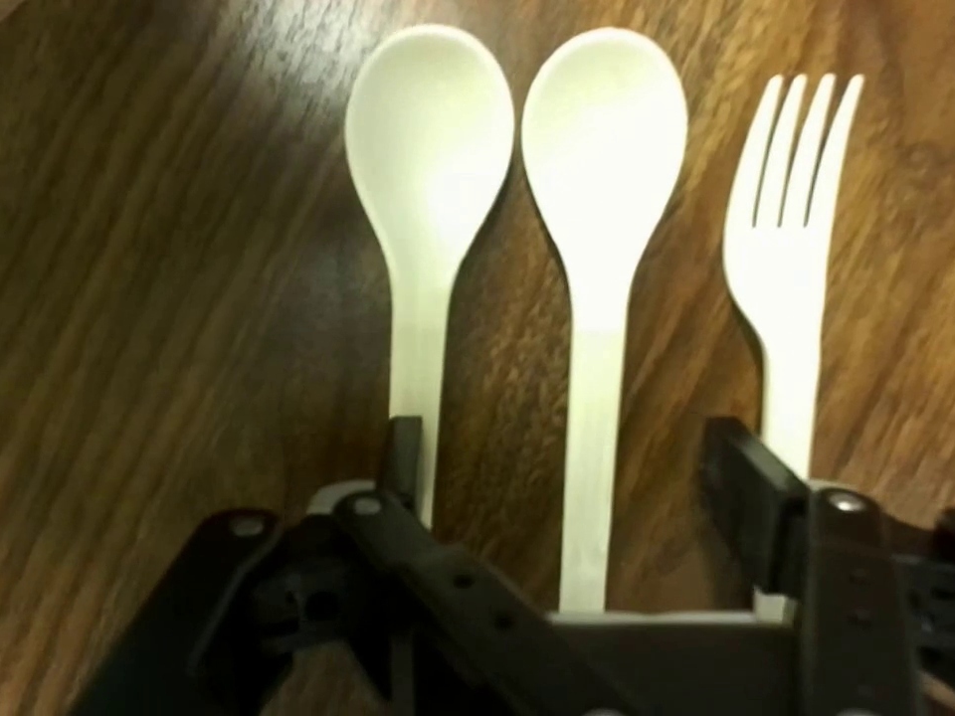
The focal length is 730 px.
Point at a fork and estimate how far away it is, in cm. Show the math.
Location: (779, 222)
Edge pixels: (724, 262), (826, 276)
Size in pixels = sqrt((826 - 724)**2 + (276 - 262)**2) = 103 px
True size ~ 2.4 cm
Depth = focal length * true size / size in pixels = 730 * 2.4 / 103 = 17.0 cm
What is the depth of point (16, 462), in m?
0.172
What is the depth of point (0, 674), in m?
0.174
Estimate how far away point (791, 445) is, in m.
0.170
